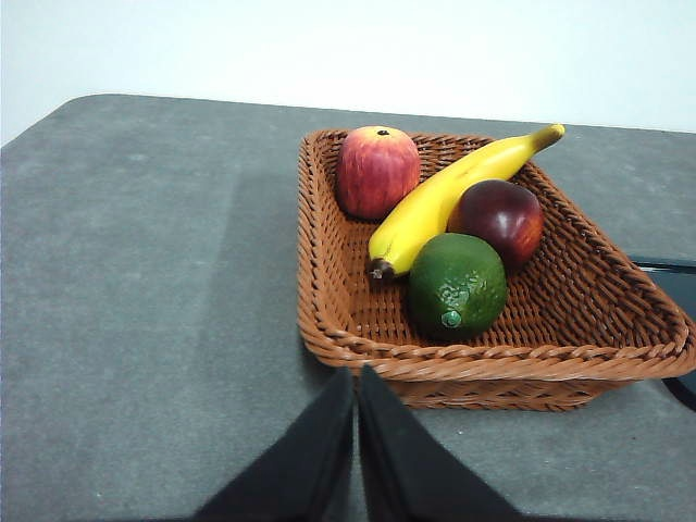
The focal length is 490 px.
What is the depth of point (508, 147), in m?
0.391
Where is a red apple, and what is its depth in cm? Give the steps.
Pixel: (376, 172)
Endpoints: (375, 220), (381, 127)
Size in pixels = √((381 − 375)² + (220 − 127)²) = 93 px
True size ≈ 7.4 cm
Depth = focal length × true size ÷ size in pixels = 490 × 7.4 ÷ 93 = 39.0 cm
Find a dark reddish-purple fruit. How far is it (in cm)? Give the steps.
Pixel: (504, 218)
Endpoints: (463, 195), (538, 241)
Size in pixels = √((538 − 463)² + (241 − 195)²) = 88 px
True size ≈ 5.9 cm
Depth = focal length × true size ÷ size in pixels = 490 × 5.9 ÷ 88 = 32.9 cm
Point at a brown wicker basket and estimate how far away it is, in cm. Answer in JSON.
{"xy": [325, 325], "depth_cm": 21.7}
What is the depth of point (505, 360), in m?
0.213
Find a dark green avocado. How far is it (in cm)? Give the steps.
Pixel: (457, 286)
Endpoints: (407, 287), (507, 287)
Size in pixels = 507 − 407 = 100 px
True size ≈ 5.7 cm
Depth = focal length × true size ÷ size in pixels = 490 × 5.7 ÷ 100 = 27.9 cm
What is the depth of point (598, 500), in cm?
22.8
